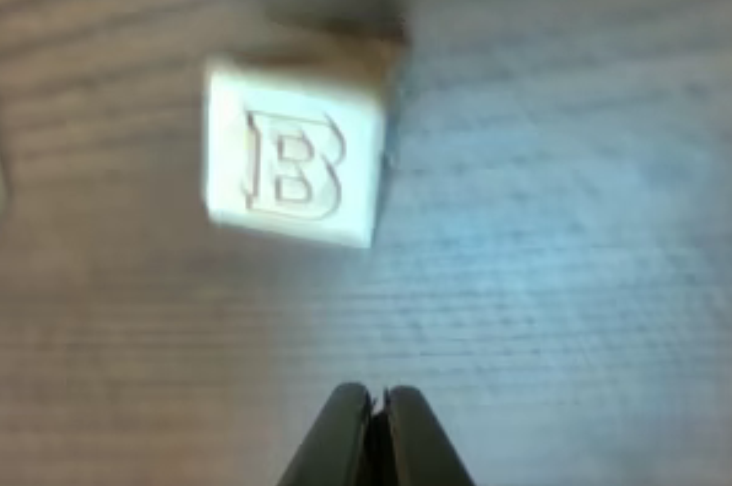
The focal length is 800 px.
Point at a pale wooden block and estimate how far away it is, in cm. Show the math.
Pixel: (295, 99)
Edge pixels: (207, 120), (384, 146)
Size in the image = √((384 − 207)² + (146 − 120)²) = 179 px
Real size ≈ 3.0 cm
Depth = focal length × real size / size in the image = 800 × 3.0 / 179 = 13.4 cm
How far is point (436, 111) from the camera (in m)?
0.160
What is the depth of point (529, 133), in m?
0.159
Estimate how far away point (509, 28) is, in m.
0.151
